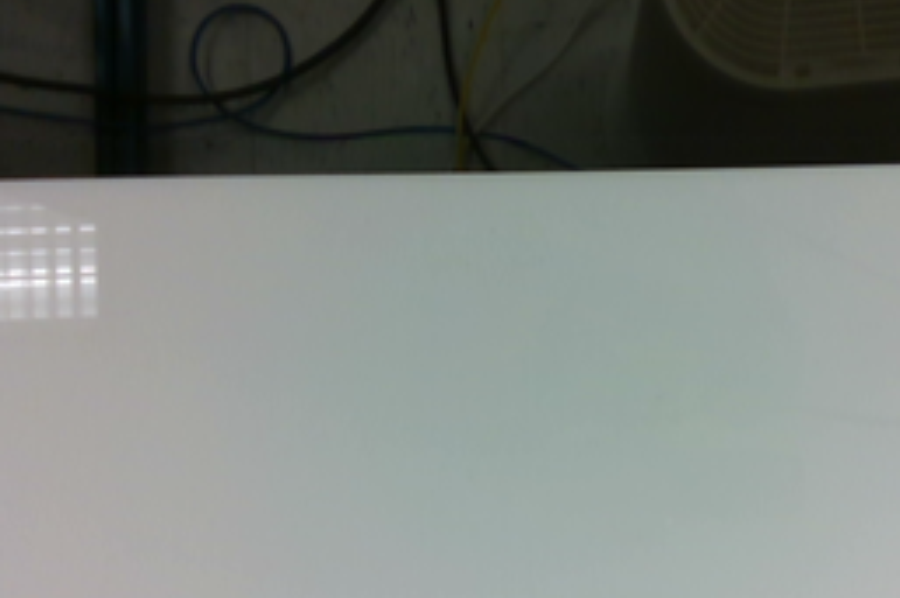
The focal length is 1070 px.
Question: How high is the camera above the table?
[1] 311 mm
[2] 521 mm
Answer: [1]

